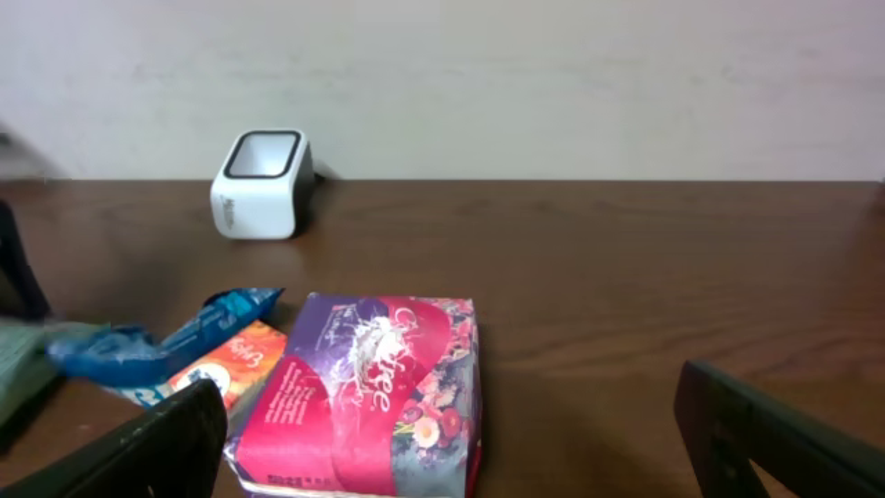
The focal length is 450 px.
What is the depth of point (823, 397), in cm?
29.5
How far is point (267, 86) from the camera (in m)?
0.547
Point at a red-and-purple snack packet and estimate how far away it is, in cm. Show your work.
Location: (361, 426)
Opposite edges: (262, 394), (479, 394)
Apparent span = 479 - 262 = 217 px
Real span ≈ 11.4 cm
Depth = focal length × real span / apparent span = 450 × 11.4 / 217 = 23.6 cm
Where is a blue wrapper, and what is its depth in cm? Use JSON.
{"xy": [118, 358], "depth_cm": 27.2}
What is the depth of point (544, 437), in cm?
27.4
